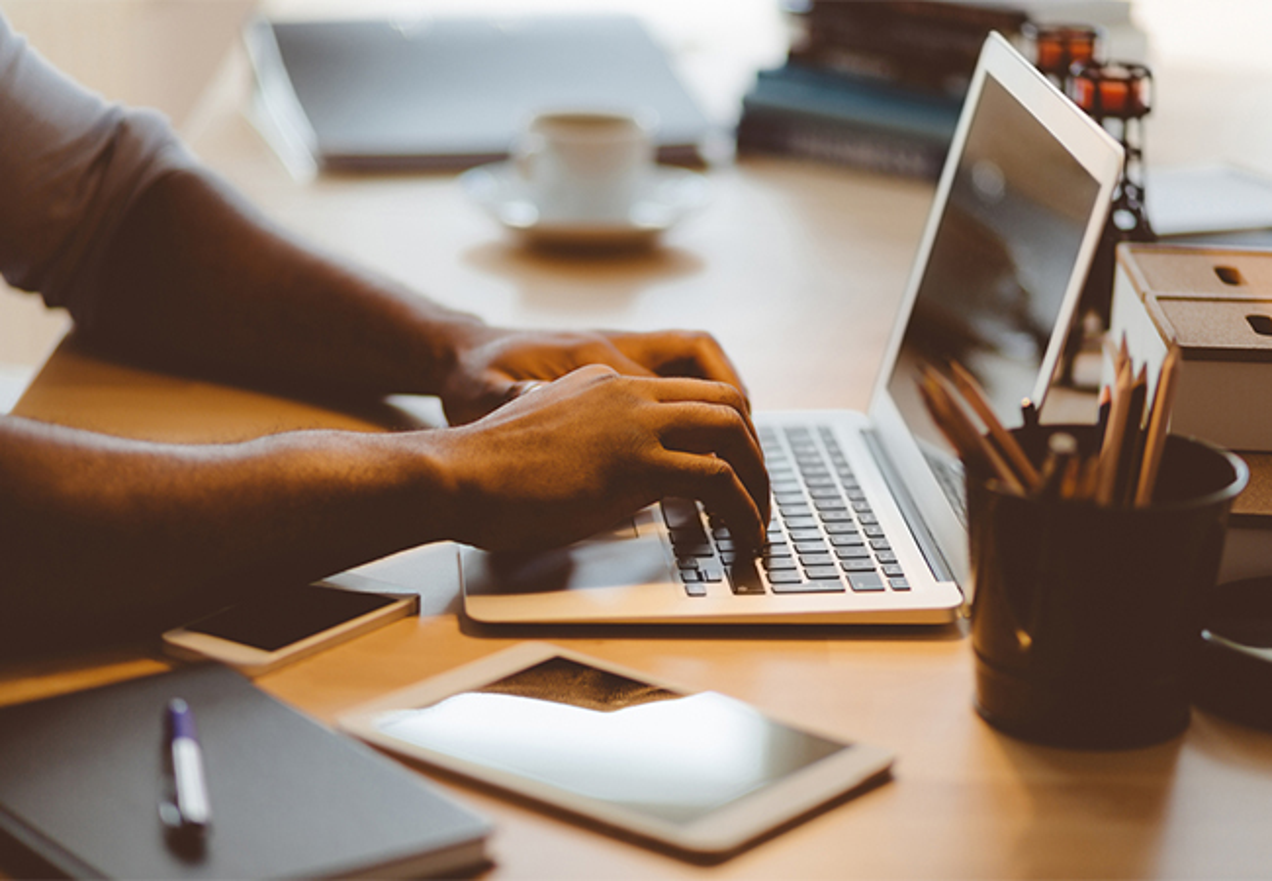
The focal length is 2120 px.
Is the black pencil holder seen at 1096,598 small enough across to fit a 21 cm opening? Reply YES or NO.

YES

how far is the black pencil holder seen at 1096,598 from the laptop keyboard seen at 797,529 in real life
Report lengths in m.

0.207 m

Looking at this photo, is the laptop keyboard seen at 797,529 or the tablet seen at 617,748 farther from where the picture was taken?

the laptop keyboard

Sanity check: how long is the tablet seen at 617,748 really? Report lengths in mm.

204 mm

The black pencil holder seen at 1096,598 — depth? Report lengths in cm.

78.6 cm

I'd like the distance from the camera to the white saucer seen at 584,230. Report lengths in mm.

1473 mm

